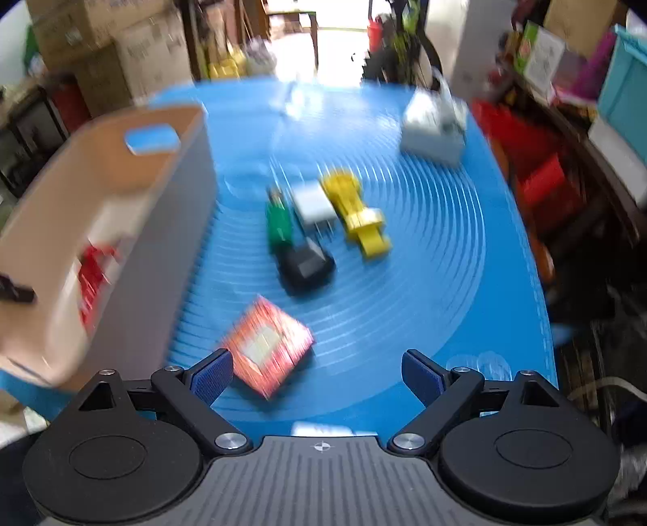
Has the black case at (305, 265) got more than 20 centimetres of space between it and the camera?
yes

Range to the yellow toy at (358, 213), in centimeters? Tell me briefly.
Maybe 30.6 centimetres.

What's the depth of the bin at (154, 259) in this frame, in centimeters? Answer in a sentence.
It's 20.2 centimetres away.

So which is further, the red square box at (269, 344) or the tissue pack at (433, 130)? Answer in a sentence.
The farther one is the tissue pack.

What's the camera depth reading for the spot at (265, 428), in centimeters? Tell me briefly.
Close to 21.9 centimetres.

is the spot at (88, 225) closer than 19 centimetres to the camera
no

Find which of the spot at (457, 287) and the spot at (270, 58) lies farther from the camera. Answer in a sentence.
I think the spot at (270, 58).

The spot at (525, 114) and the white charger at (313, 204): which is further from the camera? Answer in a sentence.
The spot at (525, 114) is the farther one.

